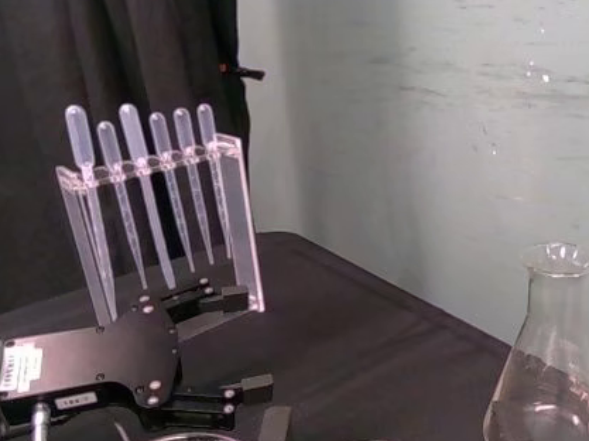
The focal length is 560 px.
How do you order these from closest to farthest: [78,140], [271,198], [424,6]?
[78,140] < [424,6] < [271,198]

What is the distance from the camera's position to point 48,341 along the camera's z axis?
34.6cm

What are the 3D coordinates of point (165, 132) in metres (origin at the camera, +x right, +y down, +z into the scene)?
(-0.116, -0.080, 0.526)

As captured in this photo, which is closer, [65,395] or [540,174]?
[65,395]

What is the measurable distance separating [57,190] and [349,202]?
575mm

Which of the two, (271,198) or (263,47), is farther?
(271,198)

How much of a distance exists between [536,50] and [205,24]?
48.3 cm

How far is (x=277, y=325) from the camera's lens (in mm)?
583

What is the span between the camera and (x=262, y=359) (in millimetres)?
530

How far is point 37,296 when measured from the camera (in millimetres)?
1162

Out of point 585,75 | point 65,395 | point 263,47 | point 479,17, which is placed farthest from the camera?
point 263,47

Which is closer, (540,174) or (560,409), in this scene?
(560,409)

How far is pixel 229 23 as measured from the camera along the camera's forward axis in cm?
112.6

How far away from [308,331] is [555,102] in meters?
0.433

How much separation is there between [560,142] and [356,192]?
517 millimetres

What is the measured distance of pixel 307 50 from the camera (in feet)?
3.850

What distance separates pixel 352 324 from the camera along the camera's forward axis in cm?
56.5

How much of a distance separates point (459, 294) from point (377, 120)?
0.352m

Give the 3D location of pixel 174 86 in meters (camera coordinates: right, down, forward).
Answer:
(-0.174, -0.197, 0.848)

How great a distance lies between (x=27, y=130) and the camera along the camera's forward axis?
107.1 cm

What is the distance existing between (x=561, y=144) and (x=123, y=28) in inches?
26.72

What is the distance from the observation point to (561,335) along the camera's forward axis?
1.083 feet

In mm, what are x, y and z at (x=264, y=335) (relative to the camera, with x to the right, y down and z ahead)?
(-29, 117, 569)
